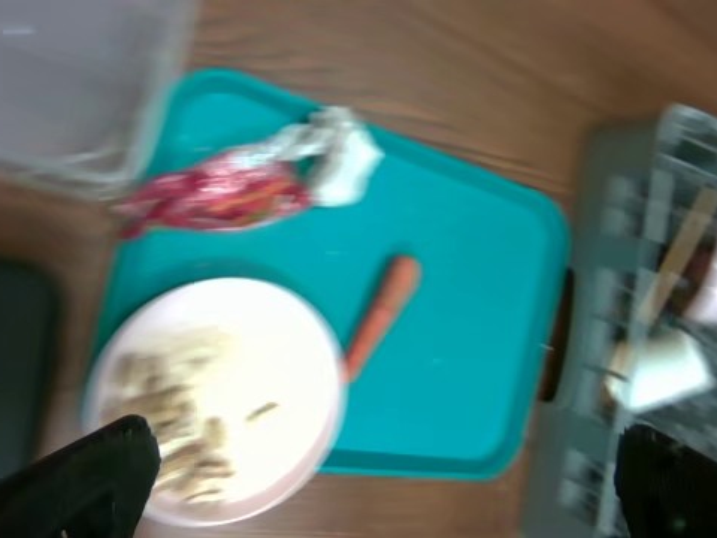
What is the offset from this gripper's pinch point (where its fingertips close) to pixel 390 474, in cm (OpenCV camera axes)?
(2.6, 16.0, 36.0)

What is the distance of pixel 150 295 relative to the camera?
14.78 inches

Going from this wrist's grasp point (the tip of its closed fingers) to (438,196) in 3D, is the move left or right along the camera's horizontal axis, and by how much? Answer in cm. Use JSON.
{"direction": "right", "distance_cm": 7.3}

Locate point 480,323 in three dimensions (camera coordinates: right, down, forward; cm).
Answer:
(12.6, 5.6, 49.4)

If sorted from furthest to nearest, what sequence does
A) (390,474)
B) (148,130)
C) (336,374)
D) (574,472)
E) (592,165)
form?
(592,165) → (574,472) → (390,474) → (336,374) → (148,130)

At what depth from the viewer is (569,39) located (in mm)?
520

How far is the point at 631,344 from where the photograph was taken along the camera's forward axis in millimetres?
452

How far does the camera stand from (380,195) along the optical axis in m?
0.442

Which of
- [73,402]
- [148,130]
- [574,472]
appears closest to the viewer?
[148,130]

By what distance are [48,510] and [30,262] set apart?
337 mm

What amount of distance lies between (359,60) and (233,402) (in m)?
0.310

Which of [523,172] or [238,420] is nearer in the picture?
[238,420]

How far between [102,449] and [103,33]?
1.191 feet

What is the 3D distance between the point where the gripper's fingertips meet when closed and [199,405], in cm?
31.6

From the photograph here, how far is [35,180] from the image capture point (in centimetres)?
34.6

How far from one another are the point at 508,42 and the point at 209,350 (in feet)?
1.357

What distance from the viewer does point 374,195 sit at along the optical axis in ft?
1.441

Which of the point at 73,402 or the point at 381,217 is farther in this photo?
the point at 381,217

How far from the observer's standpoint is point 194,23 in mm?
379

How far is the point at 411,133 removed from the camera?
1.488 ft

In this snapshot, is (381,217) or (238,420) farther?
(381,217)

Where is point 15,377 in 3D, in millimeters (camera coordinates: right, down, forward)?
(-238, 75, 349)

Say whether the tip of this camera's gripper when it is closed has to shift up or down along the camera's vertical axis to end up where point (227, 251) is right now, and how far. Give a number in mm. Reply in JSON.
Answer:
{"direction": "up", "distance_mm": 48}

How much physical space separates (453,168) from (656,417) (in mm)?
421

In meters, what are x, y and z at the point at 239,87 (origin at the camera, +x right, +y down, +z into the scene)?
(-0.092, -0.141, 0.382)

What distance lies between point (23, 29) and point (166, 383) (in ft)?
0.856

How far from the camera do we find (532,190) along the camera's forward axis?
51.2cm
